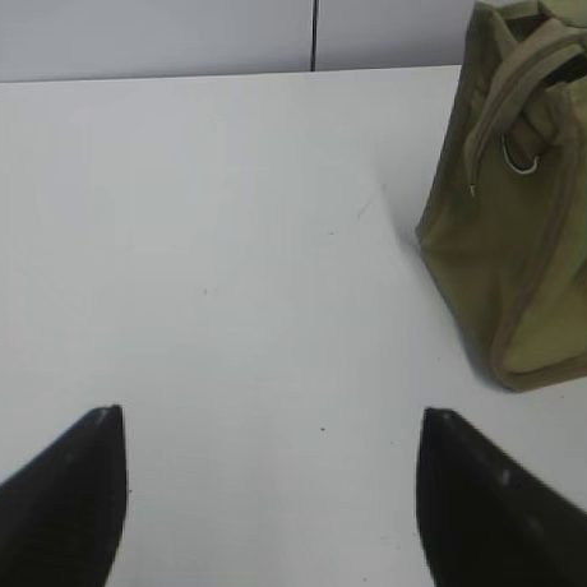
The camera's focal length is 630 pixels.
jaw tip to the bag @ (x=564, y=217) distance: 10.6in
